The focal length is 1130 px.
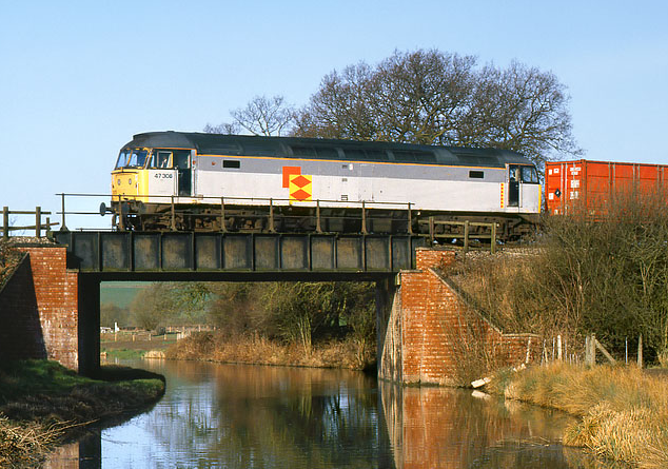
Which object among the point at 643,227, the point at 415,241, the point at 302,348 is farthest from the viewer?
the point at 302,348

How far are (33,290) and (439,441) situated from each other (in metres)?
17.9

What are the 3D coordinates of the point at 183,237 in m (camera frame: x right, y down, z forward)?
(-4.77, 0.11, 36.53)

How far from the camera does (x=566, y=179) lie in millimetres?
43619

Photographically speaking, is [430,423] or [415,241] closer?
[430,423]

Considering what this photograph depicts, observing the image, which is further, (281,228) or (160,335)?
(160,335)

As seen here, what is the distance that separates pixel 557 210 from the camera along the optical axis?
40948mm

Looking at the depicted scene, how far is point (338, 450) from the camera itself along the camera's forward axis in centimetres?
2106

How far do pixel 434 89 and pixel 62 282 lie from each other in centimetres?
2903

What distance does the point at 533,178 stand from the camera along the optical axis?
43265 mm

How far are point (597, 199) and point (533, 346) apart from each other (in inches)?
198

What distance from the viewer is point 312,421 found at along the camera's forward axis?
26.9 m

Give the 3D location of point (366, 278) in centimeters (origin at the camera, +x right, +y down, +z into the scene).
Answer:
(113, 155, 3942)

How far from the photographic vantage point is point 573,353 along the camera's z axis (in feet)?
106

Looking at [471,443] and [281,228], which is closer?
[471,443]

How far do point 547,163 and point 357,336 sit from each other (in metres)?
12.2

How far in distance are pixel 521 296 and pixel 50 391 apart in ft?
47.1

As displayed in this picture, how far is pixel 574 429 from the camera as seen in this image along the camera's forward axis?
2053 centimetres

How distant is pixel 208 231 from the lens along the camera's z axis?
121ft

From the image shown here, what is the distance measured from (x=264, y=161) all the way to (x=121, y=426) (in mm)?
14416

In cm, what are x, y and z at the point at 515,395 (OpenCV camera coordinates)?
(498, 442, 3050)

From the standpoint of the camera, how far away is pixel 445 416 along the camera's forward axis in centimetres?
2670

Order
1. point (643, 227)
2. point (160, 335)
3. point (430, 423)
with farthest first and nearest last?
point (160, 335), point (643, 227), point (430, 423)
